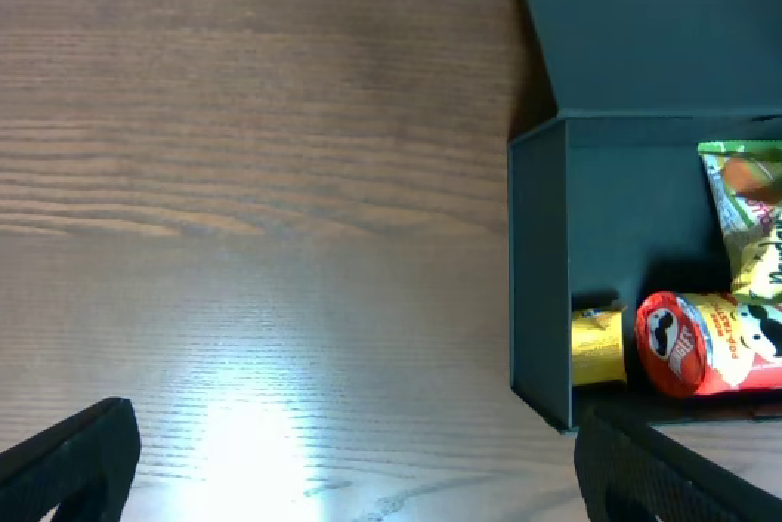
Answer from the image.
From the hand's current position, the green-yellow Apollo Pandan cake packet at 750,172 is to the right.
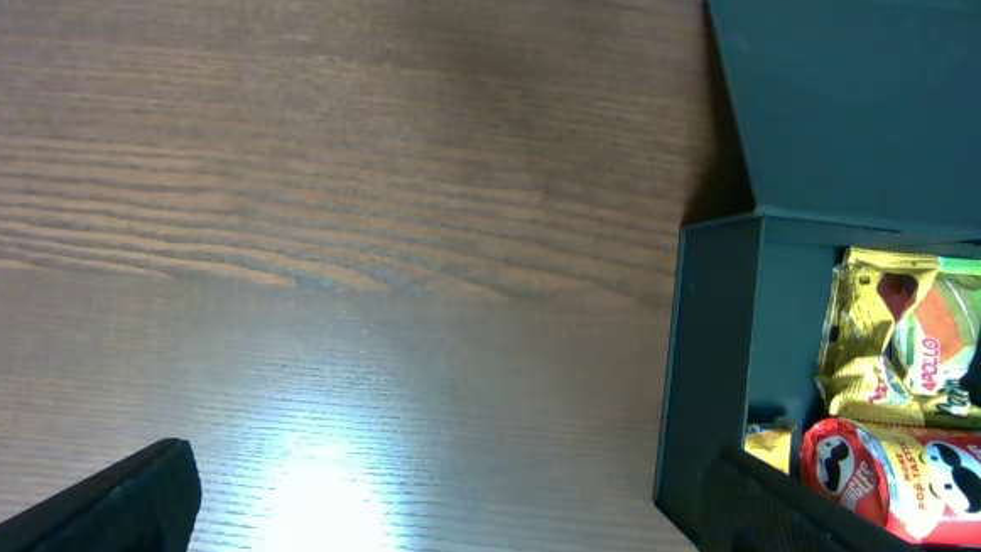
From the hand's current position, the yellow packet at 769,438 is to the right.
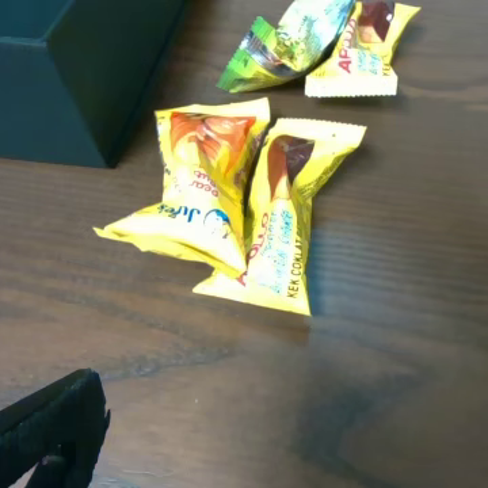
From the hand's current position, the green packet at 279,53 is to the left.
